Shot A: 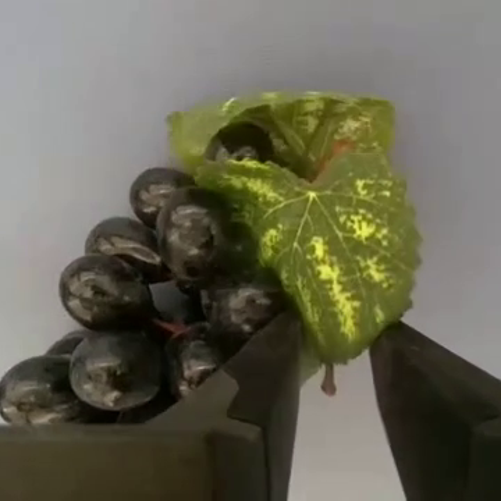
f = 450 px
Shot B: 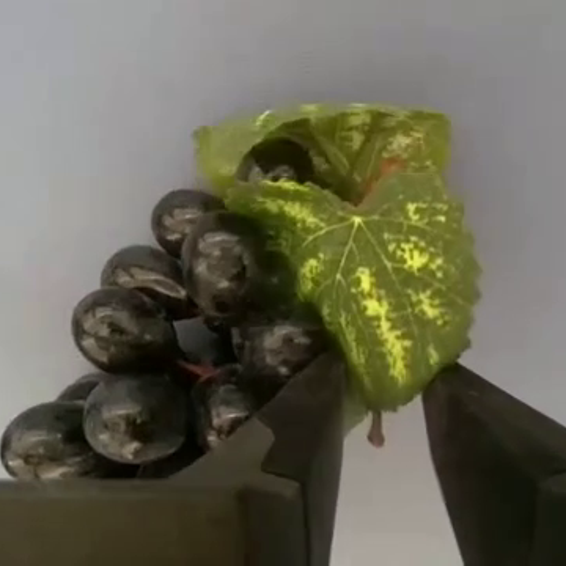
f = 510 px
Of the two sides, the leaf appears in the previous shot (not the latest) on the right.
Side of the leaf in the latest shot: right.
